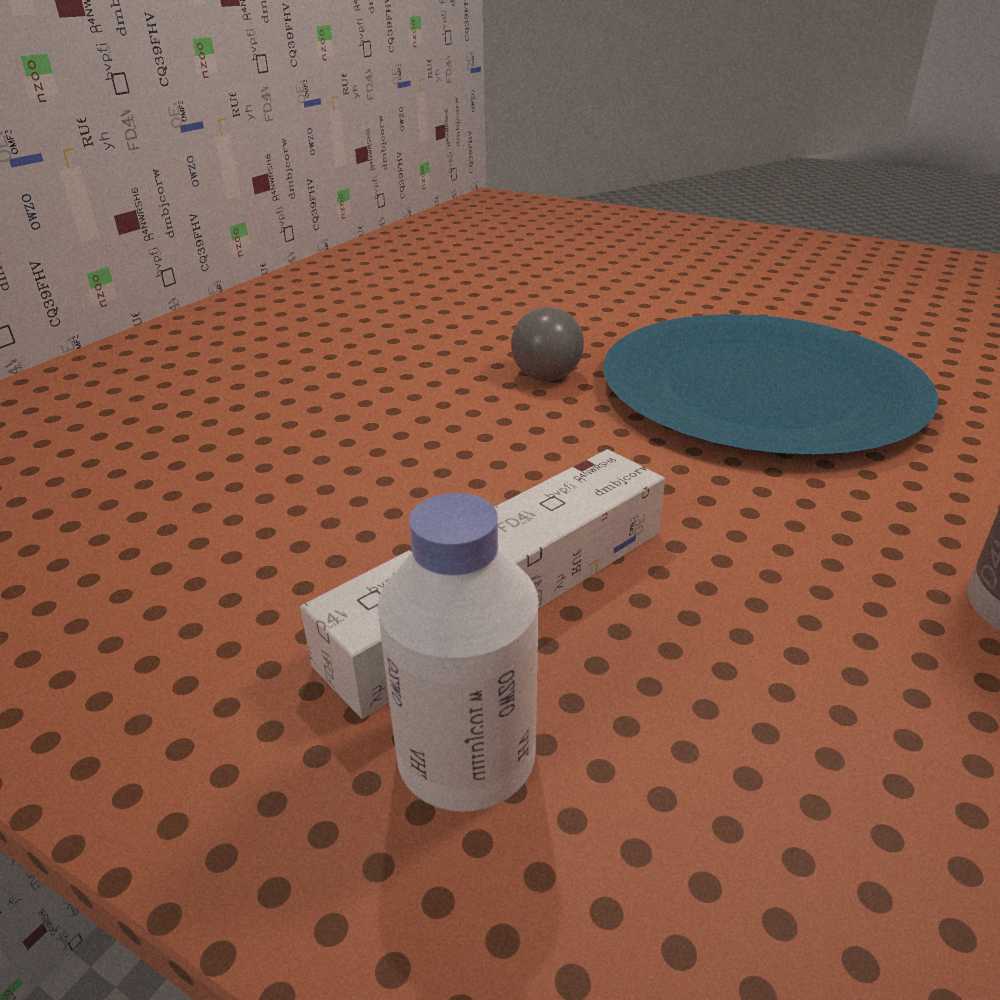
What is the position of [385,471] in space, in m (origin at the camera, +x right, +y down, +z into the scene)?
(-0.075, -0.019, 0.526)

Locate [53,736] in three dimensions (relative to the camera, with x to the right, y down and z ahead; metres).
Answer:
(-0.194, 0.103, 0.349)

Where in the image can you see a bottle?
[460, 658]

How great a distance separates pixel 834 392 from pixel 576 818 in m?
0.42

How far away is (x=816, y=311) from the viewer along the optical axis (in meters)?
0.75

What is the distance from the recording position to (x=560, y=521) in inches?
16.12

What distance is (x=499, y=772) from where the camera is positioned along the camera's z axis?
0.31 m

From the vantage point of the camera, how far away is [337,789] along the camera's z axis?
32.5cm

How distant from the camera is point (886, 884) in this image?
289mm

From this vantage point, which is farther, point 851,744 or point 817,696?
point 817,696

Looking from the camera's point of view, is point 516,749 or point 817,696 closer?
point 516,749

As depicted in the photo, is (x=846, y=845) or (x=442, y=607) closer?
(x=442, y=607)

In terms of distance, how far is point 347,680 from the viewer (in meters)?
0.35

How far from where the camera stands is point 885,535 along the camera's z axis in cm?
46.2

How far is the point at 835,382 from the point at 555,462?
9.69 inches

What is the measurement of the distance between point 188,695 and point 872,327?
0.64 meters

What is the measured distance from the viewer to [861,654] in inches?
15.11

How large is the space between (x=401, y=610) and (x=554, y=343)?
0.36 m
